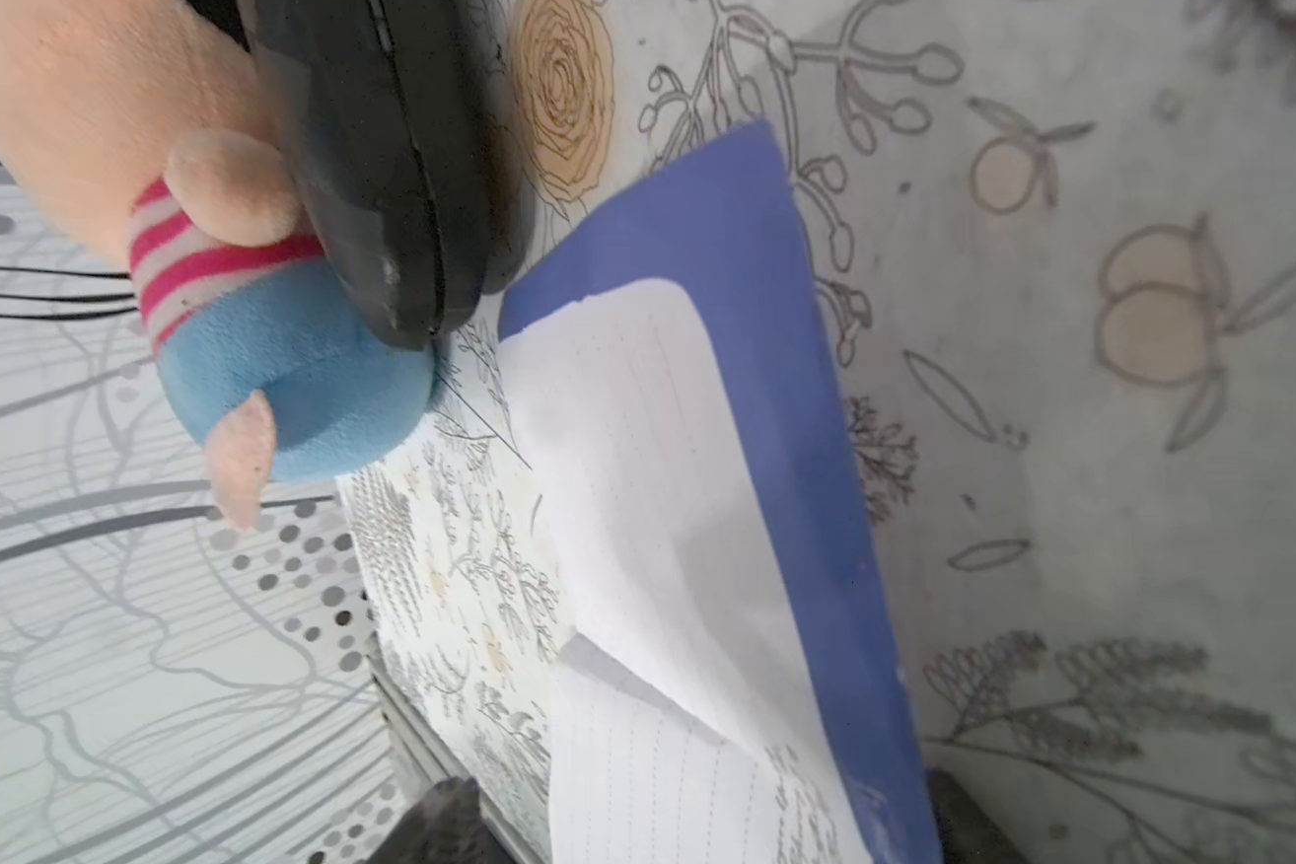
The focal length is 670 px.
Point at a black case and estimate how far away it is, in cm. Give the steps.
Position in the image: (360, 89)
Opposite edges: (279, 96), (470, 45)
Span in pixels = √((470 − 279)² + (96 − 45)²) = 198 px
True span ≈ 3.8 cm
Depth = focal length × true span ÷ span in pixels = 670 × 3.8 ÷ 198 = 12.9 cm
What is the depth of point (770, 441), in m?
0.10
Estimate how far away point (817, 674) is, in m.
0.10
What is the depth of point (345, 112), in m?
0.12
